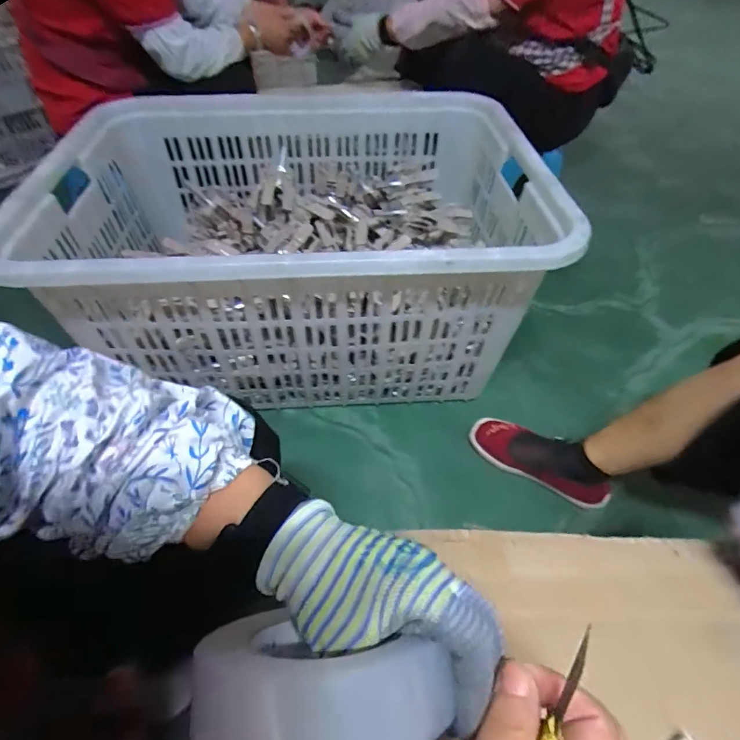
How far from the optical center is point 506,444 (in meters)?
0.788

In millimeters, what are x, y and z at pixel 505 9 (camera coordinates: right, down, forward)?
(328, -878, 1031)

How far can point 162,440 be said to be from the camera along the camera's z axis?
9.81 inches

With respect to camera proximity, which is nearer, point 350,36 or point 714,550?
point 714,550

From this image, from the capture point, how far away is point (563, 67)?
105.2 centimetres

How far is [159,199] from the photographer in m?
0.979

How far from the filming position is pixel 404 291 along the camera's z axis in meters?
0.611

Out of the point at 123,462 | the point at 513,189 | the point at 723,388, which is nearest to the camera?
the point at 123,462

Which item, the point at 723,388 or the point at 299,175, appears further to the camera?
the point at 299,175

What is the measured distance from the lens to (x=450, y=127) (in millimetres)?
969

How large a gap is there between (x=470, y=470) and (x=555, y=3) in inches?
41.57

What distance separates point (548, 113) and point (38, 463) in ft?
4.709

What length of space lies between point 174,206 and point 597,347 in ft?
3.462

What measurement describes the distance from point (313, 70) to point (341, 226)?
867 mm

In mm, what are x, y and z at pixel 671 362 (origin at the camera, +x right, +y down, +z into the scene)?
(666, -19, 979)

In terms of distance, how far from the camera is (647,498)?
0.772 m

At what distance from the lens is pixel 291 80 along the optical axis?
5.159 feet

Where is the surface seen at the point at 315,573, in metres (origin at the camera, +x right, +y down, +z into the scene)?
(-0.030, 0.108, 0.236)

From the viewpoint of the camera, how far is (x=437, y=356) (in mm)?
763

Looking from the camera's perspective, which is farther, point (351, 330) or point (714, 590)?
point (351, 330)

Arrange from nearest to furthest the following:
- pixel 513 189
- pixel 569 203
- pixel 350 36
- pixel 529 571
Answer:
pixel 529 571
pixel 569 203
pixel 513 189
pixel 350 36

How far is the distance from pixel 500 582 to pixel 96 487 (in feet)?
1.101

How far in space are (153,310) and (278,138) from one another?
1.927 ft
